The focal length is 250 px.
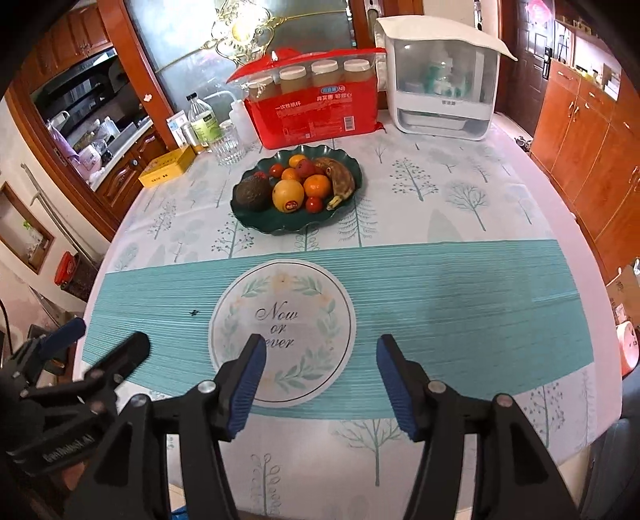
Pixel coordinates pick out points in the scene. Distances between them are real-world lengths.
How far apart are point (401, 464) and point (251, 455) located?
17.3cm

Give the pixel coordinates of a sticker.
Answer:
(291, 207)

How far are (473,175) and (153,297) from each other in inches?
25.84

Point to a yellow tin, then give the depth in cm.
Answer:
(168, 170), 56.2 cm

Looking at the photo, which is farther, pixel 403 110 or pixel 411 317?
pixel 403 110

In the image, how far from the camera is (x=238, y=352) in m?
0.297

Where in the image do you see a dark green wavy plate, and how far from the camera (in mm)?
(276, 222), 392 mm

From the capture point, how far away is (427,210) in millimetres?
362

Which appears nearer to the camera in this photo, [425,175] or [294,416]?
[294,416]

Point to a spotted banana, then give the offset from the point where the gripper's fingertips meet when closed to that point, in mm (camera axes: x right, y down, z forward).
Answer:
(342, 182), offset (32, -181, 231)

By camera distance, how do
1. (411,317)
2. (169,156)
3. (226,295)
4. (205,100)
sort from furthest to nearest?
(169,156), (205,100), (226,295), (411,317)

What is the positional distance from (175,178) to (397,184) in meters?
0.596

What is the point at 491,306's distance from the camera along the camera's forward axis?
0.267m

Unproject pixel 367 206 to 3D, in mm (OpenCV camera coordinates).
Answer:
(76, -114, 387)

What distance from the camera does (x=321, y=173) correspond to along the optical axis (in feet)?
1.327

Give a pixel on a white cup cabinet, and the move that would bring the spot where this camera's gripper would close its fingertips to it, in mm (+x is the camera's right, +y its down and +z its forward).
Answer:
(440, 80), offset (256, -455, 224)

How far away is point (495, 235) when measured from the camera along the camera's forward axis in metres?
0.317

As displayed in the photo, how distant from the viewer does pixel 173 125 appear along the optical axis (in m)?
0.570

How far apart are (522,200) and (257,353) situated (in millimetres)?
518

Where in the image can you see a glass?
(230,146)

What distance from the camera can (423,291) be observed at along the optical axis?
29.8 centimetres

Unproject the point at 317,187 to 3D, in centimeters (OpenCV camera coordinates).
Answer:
(-0.6, -14.3, 37.8)

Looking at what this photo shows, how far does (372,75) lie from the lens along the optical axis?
380mm
